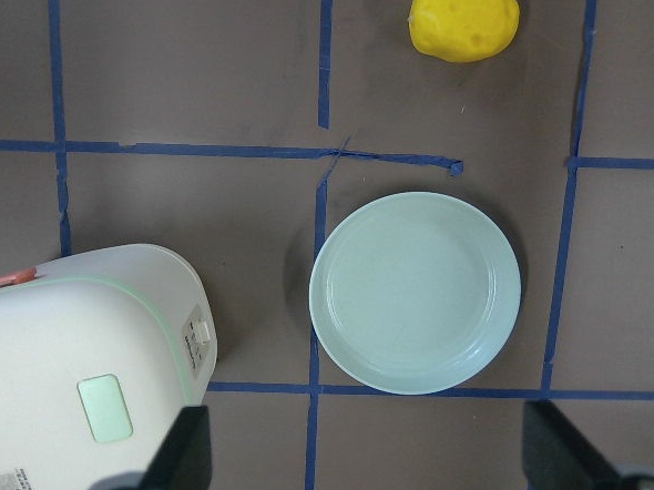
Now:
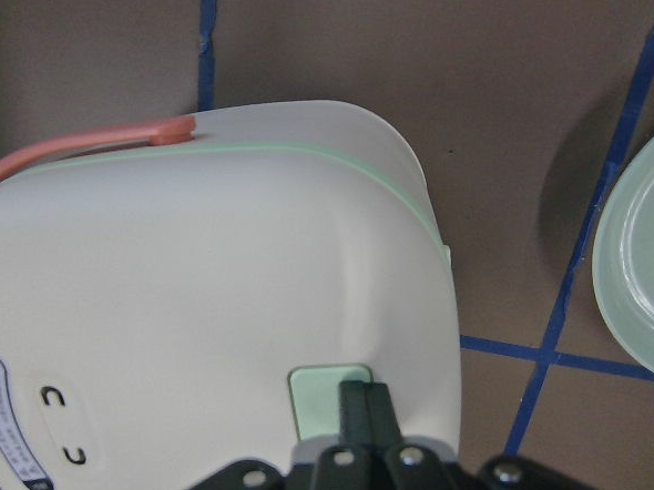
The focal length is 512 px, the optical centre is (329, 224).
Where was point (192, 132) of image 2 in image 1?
[35, 275]
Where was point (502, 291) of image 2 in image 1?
[275, 348]
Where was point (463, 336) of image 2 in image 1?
[260, 383]
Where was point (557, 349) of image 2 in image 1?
[319, 383]
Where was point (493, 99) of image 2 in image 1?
[241, 230]
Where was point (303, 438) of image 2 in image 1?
[91, 419]
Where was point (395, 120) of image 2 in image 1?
[186, 249]
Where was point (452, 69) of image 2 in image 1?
[214, 216]
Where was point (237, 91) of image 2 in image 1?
[86, 242]
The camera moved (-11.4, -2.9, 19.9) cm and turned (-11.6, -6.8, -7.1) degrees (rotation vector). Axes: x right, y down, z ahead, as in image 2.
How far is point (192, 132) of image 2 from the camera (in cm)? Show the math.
Match in image 1: (35, 275)
Lens distortion: small
Corrected for the turn = (35, 275) rotated by (11.6, 6.8, 7.1) degrees = (112, 140)
Disparity in x = 112 - 192 = -80 px
Pixels from centre = 112 - 329 = -217 px
Depth = (focal length · move right - pixels from centre · move ahead) / disparity = (512 · (-11.4) - (-217) · 19.9) / (-80) = (-5836.8 - (-4318.3)) / (-80) = -1518.5 / (-80) = 19.0 cm
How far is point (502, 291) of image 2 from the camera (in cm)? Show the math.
Match in image 1: (275, 348)
Lens distortion: small
Corrected for the turn = (275, 348) rotated by (11.6, 6.8, 7.1) degrees = (329, 238)
Disparity in x = 329 - 502 = -173 px
Pixels from centre = 329 - 329 = 0 px
Depth = (focal length · move right - pixels from centre · move ahead) / disparity = (512 · (-11.4) - 0 · 19.9) / (-173) = (-5836.8 - 0) / (-173) = -5836.8 / (-173) = 33.7 cm
